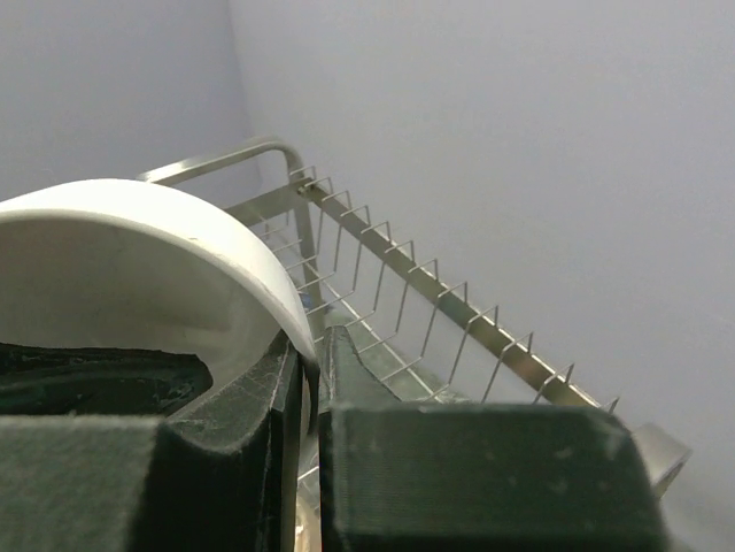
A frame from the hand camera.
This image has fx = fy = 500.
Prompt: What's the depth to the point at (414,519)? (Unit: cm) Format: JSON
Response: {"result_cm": 3.0}

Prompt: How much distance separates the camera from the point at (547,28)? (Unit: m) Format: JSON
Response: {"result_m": 0.434}

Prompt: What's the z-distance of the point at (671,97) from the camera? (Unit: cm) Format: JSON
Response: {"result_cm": 39.7}

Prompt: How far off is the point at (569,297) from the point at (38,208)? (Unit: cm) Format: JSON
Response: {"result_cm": 53.1}

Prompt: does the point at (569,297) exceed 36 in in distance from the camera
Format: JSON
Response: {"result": false}

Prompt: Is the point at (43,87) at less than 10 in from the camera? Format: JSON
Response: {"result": false}

